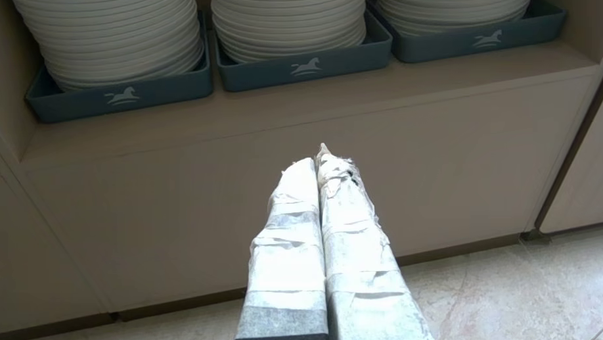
sensor-to-point (186, 335) distance - 76.7 centimetres
depth at point (123, 10) - 54.5 centimetres
viewer distance to point (471, 187) - 72.8 centimetres
depth separation point (576, 324) to point (477, 255) - 11.4 centimetres
point (133, 277) range from camera - 70.8 centimetres
point (159, 295) depth estimate - 75.0 centimetres
